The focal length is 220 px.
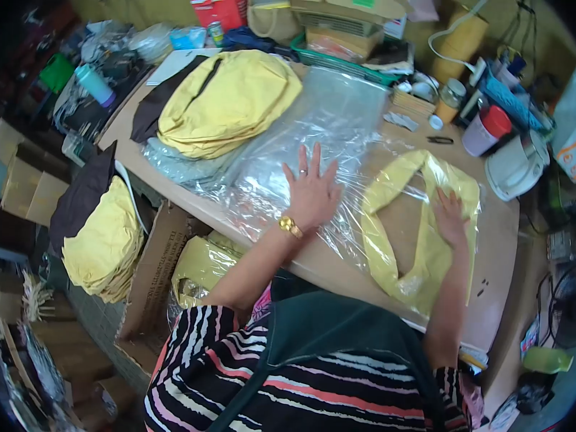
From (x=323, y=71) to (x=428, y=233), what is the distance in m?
0.535

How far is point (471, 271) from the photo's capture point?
14.51 inches

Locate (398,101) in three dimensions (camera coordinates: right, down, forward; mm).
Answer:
(312, -325, 511)

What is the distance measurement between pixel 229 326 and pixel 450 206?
0.492 meters

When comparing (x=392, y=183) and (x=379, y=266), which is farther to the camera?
(x=392, y=183)

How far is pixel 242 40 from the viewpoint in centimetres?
59.7

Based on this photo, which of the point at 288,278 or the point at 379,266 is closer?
the point at 379,266

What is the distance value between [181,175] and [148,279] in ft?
1.652

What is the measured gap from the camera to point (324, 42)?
476 mm

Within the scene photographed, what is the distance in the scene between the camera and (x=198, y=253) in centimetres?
85.4

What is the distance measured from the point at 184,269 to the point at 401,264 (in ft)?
2.667

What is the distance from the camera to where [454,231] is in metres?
0.360

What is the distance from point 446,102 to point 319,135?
404 mm

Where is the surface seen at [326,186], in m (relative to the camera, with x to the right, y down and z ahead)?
(0.073, -0.056, 0.411)

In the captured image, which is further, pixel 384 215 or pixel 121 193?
pixel 121 193

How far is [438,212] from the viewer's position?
0.396 meters

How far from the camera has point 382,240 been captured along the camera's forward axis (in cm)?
39.0

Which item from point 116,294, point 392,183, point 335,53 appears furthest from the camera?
point 116,294

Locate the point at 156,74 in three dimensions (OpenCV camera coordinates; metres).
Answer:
(-0.558, -0.608, 0.678)

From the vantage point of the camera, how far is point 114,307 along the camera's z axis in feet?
4.198

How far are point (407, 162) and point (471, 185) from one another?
0.223 metres

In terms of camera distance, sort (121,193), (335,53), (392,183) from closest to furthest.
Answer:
(392,183), (335,53), (121,193)

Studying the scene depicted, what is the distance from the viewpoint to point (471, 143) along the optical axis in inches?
17.75
